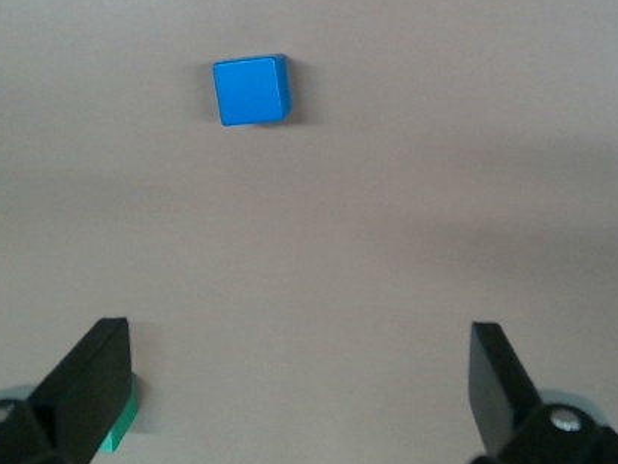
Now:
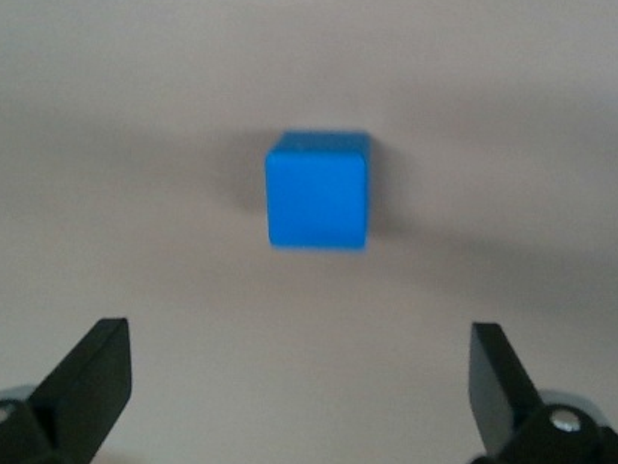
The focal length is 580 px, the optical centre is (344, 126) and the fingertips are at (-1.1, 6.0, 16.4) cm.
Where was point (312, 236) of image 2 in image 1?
[249, 114]
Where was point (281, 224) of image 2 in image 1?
[228, 108]
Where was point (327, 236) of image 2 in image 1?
[259, 112]
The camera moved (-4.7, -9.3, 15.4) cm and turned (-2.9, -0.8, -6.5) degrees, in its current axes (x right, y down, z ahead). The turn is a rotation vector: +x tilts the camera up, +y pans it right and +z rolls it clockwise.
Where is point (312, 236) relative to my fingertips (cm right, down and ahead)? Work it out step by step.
In image 1: (249, 114)
Lens distortion: small
Without the rotation = (249, 114) rotated by (2.9, 0.8, 6.5) degrees = (261, 74)
Disparity in y = 74 - 236 = -162 px
Pixels from centre = 74 - 126 = -52 px
Depth = (focal length * move down - pixels from centre * move ahead) / disparity = (580 * (-9.3) - (-52) * 15.4) / (-162) = (-5394 - (-800.8)) / (-162) = -4593.2 / (-162) = 28.4 cm
Right of the camera = (x - centre x) * depth / focal length = (312 - 344) * 28.4 / 580 = -1.6 cm
Down from the camera = (y - centre y) * depth / focal length = (236 - 126) * 28.4 / 580 = 5.4 cm
Offset = (right, down, depth) - fingertips = (-1.6, 5.4, 28.4) - (-1.1, 6.0, 16.4) = (-0.5, -0.6, 12.0) cm
Would the fingertips close on that exact spot? no
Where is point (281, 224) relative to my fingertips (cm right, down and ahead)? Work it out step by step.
In image 1: (228, 108)
Lens distortion: small
Without the rotation = (228, 108) rotated by (2.9, 0.8, 6.5) degrees = (240, 66)
Disparity in y = 66 - 224 = -158 px
Pixels from centre = 66 - 126 = -60 px
Depth = (focal length * move down - pixels from centre * move ahead) / disparity = (580 * (-9.3) - (-60) * 15.4) / (-158) = (-5394 - (-924)) / (-158) = -4470 / (-158) = 28.3 cm
Right of the camera = (x - centre x) * depth / focal length = (281 - 344) * 28.3 / 580 = -3.1 cm
Down from the camera = (y - centre y) * depth / focal length = (224 - 126) * 28.3 / 580 = 4.8 cm
Offset = (right, down, depth) - fingertips = (-3.1, 4.8, 28.3) - (-1.1, 6.0, 16.4) = (-2.0, -1.2, 11.9) cm
Would the fingertips close on that exact spot? no
